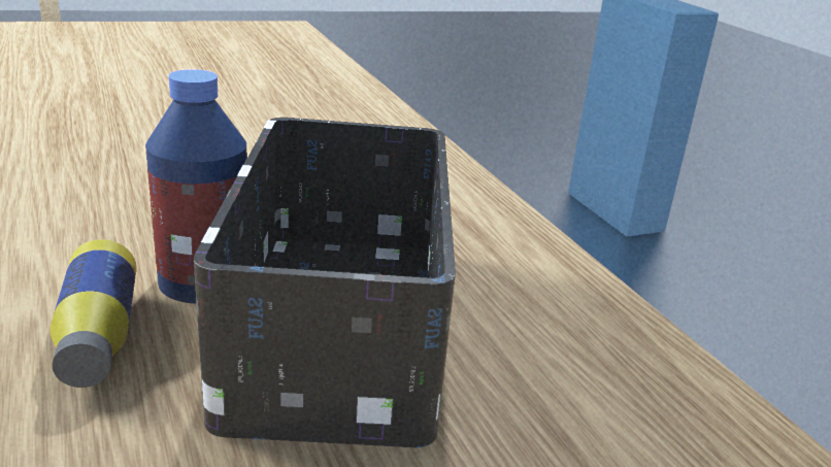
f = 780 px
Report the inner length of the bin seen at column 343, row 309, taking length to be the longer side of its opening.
Approximately 0.222 meters
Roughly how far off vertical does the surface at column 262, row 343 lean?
Approximately 0 degrees
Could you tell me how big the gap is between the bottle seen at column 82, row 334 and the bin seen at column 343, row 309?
Approximately 0.056 meters
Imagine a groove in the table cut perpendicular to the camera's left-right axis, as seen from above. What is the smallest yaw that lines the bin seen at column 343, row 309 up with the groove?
Approximately 2 degrees
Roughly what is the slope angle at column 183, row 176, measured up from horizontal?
Approximately 90 degrees
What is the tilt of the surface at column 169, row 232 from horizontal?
Approximately 90 degrees
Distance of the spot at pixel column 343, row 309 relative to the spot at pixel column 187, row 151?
Approximately 0.178 meters
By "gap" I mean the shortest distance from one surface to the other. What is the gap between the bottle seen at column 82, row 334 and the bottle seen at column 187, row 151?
Approximately 0.013 meters
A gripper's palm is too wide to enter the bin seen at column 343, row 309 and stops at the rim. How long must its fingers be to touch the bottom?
Approximately 0.100 meters
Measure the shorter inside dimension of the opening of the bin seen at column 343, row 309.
Approximately 0.120 meters
